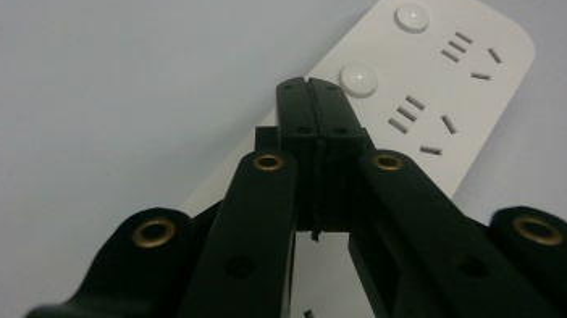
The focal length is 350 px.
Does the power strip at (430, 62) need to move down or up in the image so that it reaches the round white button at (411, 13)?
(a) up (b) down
(a)
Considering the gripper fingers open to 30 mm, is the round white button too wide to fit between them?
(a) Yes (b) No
(b)
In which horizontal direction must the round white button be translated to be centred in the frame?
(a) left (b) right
(a)
